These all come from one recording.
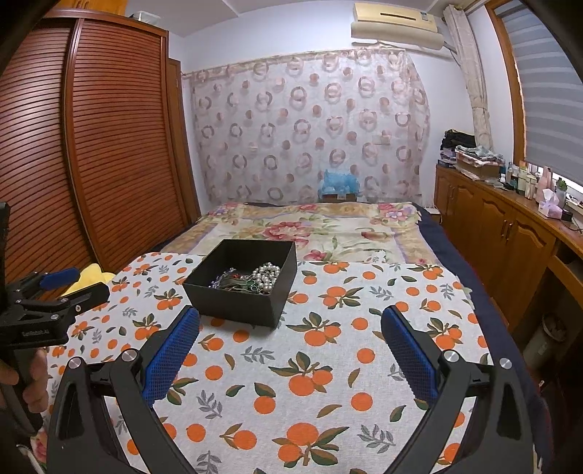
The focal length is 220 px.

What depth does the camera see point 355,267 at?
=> 361 mm
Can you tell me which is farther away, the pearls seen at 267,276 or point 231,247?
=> point 231,247
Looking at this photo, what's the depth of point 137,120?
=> 851 mm
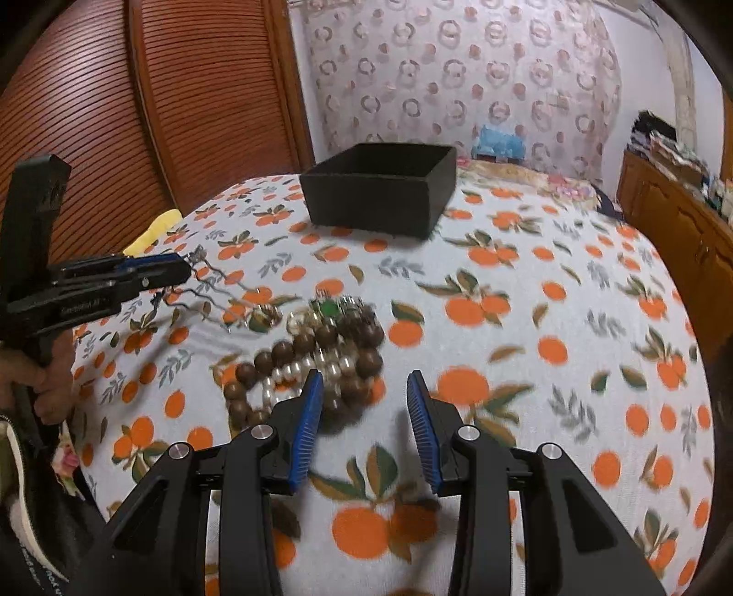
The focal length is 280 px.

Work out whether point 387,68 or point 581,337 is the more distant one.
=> point 387,68
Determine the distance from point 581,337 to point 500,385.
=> 74 mm
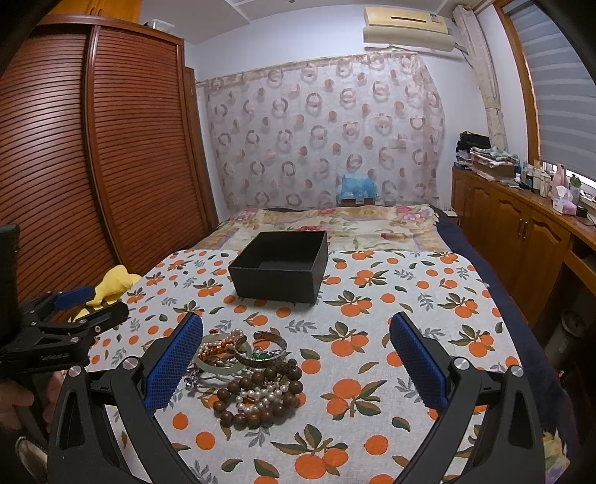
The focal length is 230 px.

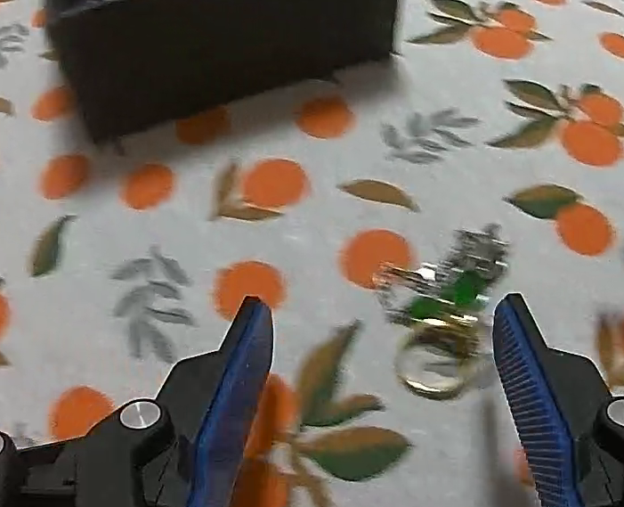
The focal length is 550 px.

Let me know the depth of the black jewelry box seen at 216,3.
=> 160 mm
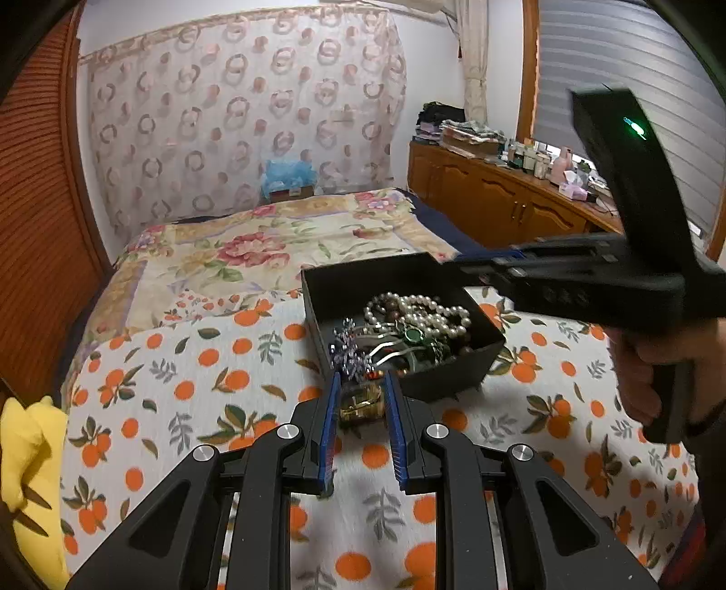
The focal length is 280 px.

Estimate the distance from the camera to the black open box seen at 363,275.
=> 262 mm
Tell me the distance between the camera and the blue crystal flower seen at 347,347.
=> 216 mm
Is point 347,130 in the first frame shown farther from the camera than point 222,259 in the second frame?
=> yes
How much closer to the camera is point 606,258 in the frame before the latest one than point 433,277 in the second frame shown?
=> 43 mm
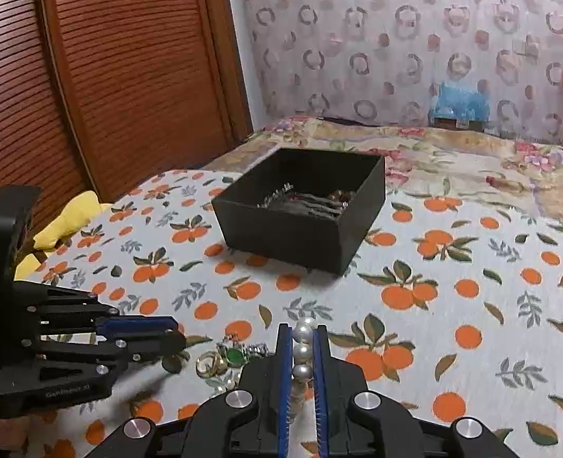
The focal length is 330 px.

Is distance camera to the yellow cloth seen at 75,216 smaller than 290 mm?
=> no
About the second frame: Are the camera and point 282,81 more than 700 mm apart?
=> yes
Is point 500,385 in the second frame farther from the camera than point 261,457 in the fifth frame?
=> yes
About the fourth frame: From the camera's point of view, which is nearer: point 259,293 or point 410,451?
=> point 410,451
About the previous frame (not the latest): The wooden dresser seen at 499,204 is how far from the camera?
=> 1375 mm
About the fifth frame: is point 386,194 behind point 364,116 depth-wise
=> no
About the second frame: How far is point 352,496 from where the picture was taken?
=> 107 mm
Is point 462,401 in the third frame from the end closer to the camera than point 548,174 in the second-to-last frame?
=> yes
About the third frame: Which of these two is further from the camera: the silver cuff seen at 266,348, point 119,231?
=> point 119,231
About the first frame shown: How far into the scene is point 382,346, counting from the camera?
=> 225 mm
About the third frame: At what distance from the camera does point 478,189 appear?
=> 1341 mm
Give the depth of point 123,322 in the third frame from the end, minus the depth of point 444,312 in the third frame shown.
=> -103 mm
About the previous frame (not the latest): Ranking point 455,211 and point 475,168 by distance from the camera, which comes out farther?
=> point 455,211
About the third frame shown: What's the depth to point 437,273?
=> 333 mm
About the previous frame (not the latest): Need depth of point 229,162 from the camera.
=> 1559 mm
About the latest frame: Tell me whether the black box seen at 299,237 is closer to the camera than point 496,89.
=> yes
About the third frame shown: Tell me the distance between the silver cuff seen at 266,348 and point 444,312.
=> 240 mm
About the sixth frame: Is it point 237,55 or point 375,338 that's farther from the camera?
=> point 237,55
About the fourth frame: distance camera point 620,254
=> 161 mm
